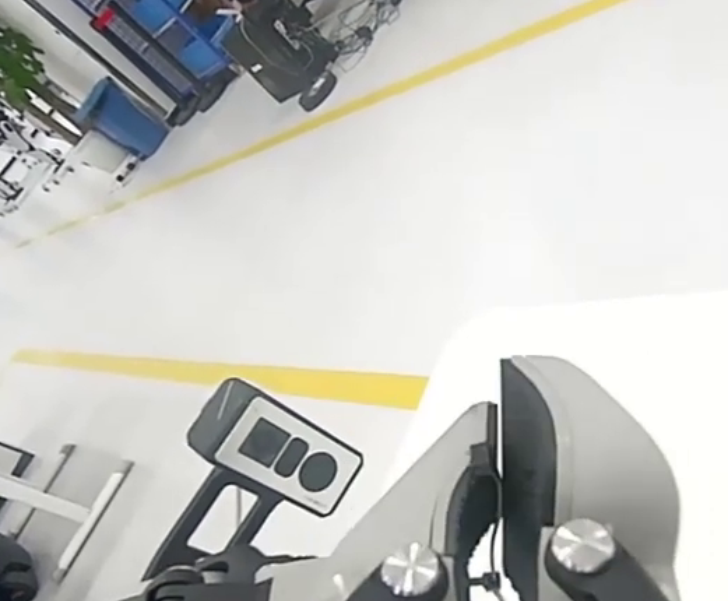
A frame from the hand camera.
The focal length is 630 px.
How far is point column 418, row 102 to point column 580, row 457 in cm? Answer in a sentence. As the crow flies, point column 418, row 102 to point column 580, row 457 is 284 cm.
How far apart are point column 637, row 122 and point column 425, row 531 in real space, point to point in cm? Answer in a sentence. Point column 637, row 122 and point column 425, row 531 sit about 184 cm from each other.
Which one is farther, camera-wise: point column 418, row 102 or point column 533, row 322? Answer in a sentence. In this photo, of point column 418, row 102 and point column 533, row 322, the more distant one is point column 418, row 102.
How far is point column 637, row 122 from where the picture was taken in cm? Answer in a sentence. Point column 637, row 122 has a depth from the camera of 169 cm.
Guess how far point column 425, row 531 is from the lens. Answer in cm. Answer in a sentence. In this image, the depth of point column 425, row 531 is roughly 9 cm.
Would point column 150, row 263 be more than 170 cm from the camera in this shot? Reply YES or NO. YES
